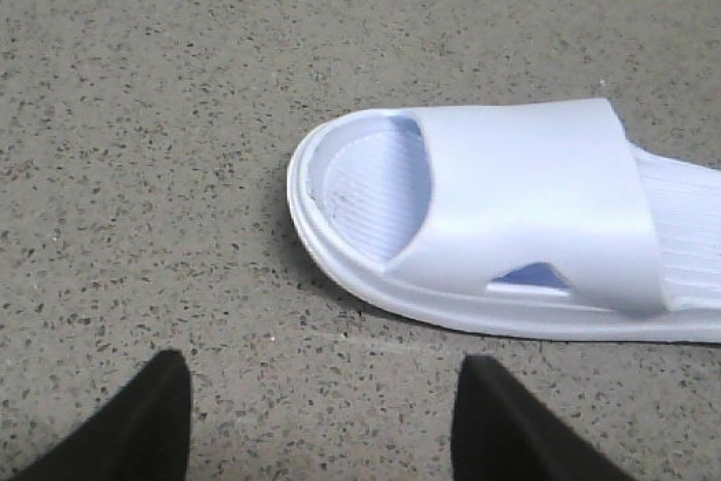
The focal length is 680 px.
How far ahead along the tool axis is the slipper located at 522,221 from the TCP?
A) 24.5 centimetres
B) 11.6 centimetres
B
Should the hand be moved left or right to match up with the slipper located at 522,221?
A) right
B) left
A
